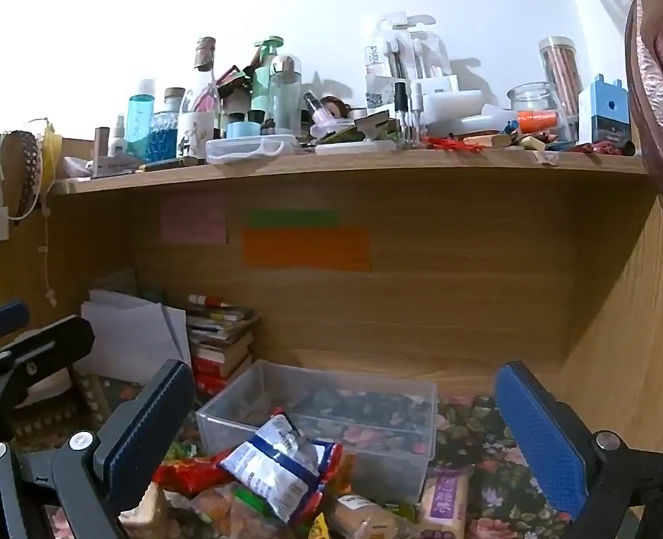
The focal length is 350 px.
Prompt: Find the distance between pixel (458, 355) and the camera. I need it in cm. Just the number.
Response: 51.1

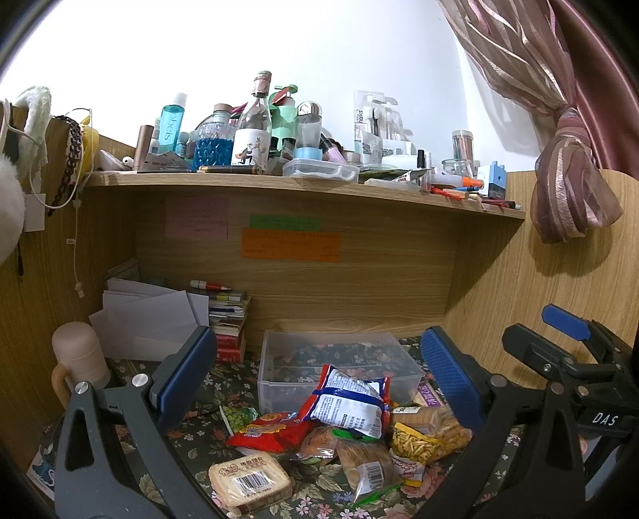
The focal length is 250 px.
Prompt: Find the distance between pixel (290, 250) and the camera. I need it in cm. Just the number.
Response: 50.8

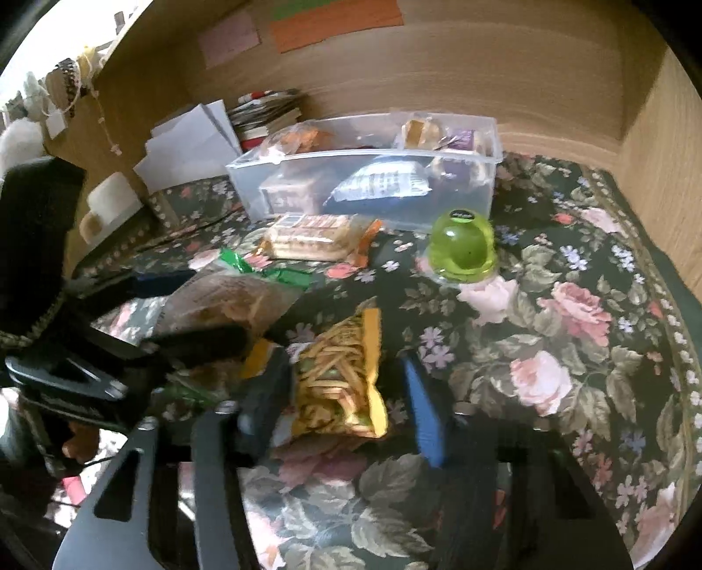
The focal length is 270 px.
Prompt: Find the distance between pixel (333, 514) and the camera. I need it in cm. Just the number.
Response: 8.7

